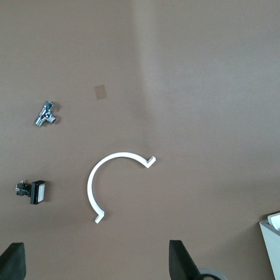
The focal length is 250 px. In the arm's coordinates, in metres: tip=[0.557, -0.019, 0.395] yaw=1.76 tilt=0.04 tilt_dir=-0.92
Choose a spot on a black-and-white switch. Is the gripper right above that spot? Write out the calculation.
Black-and-white switch: pixel (34, 191)
Where the gripper would land: (115, 162)
Offset right in the picture ≈ -0.182 m
Offset up in the picture ≈ -0.058 m
Picture right, in the arm's axes = (cos(yaw), sin(yaw)) = (cos(1.76), sin(1.76)) = (-0.188, 0.982)
Picture up, in the arm's axes = (-sin(yaw), cos(yaw)) = (-0.982, -0.188)
Move = offset right * picture right + offset up * picture up = -0.182 * (-0.188, 0.982) + (-0.058) * (-0.982, -0.188) = (0.091, -0.168) m
New position = tip + move = (0.557, -0.019) + (0.091, -0.168) = (0.648, -0.187) m
Length of the move = sqrt(0.091^2 + (-0.168)^2) = 0.191 m
Lined up (within 0.02 m)? 0.191 >= 0.02, so no
